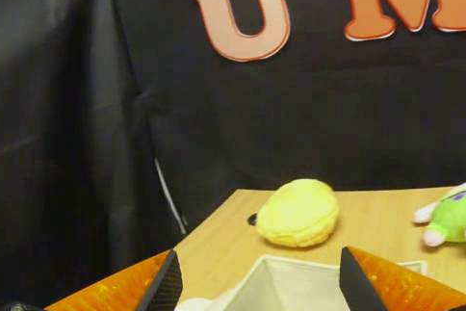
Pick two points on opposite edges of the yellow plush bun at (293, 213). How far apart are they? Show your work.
Real size: about 14.8 cm
Edge pixels: (257, 213), (339, 213)
Size in pixels = 339 - 257 = 82 px
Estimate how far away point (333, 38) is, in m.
0.70
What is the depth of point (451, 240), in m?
0.40
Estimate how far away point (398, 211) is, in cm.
58.1
